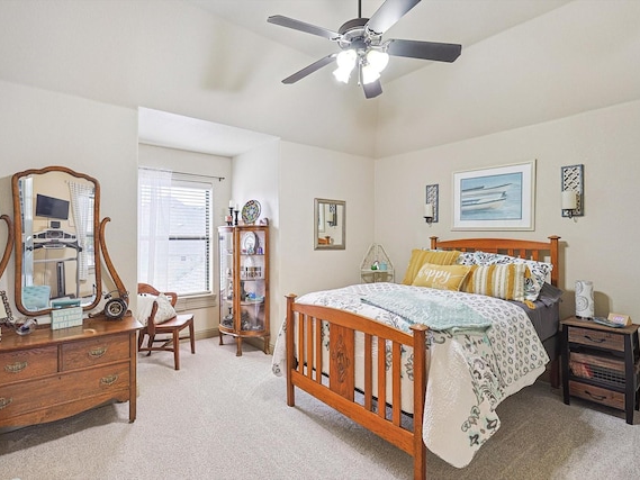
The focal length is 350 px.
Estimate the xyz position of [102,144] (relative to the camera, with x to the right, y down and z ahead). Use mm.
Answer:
(-1780, -783, 2811)

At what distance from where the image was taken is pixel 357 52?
84.1 inches

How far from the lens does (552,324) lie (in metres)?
3.03

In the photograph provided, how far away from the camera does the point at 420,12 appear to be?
279cm

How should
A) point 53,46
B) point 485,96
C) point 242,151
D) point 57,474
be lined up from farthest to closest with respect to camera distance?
1. point 242,151
2. point 485,96
3. point 53,46
4. point 57,474

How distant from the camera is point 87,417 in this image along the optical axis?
257cm

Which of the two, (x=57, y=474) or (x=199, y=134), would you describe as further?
(x=199, y=134)

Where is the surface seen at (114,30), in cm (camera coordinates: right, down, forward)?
(-151, -153, 251)

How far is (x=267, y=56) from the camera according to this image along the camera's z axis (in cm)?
321

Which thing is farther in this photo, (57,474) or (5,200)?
(5,200)

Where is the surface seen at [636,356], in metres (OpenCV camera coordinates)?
(2.43, 0.90, 2.78)

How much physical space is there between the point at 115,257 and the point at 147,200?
147cm

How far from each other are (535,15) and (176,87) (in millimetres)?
2979

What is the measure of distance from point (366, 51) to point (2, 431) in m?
3.49

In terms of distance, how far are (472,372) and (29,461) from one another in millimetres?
2651

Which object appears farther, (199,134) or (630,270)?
(199,134)

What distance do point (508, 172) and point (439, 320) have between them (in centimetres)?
237

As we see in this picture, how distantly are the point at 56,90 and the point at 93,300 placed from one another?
1.64 m

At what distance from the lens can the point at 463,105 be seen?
3.70 meters

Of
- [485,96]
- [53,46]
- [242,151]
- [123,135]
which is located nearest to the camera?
[53,46]

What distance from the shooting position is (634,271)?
9.63 feet

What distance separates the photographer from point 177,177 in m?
4.41

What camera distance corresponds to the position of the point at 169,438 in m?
2.33
